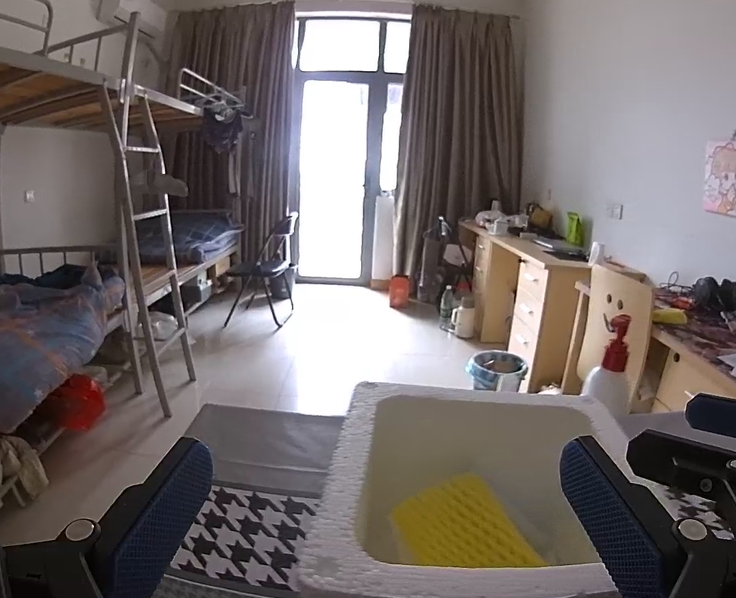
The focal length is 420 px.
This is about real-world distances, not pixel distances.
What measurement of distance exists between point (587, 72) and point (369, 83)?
204.3 centimetres

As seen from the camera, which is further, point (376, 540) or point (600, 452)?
point (376, 540)

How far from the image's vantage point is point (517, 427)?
268 millimetres

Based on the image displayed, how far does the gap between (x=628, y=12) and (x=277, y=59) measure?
2.900 metres

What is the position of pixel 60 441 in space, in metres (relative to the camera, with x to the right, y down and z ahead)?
(-1.345, 0.596, 1.400)

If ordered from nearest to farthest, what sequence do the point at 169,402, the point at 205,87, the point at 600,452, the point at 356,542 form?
the point at 600,452 < the point at 356,542 < the point at 169,402 < the point at 205,87

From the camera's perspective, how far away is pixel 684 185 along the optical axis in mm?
1442

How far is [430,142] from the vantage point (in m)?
3.560

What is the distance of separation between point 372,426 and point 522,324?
2.009m

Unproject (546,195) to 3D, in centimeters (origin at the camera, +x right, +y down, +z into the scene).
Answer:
(138.7, -82.3, 303.6)

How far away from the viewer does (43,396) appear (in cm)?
94.4

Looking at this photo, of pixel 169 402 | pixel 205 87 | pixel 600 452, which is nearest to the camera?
pixel 600 452

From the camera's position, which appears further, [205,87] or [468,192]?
[468,192]

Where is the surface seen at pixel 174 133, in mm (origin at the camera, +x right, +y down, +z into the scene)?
(-1823, -1566, 3460)

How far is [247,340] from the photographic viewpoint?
8.770 feet

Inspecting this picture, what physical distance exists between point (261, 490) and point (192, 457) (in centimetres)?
33.8

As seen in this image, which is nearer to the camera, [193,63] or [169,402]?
[169,402]

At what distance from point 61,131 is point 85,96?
3.469 feet

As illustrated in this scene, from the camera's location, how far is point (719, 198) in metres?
1.217

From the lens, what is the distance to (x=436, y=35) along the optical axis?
10.810ft

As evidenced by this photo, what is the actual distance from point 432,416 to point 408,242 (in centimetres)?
356.6

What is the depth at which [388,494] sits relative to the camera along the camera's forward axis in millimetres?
278

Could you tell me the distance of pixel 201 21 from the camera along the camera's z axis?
10.557 feet
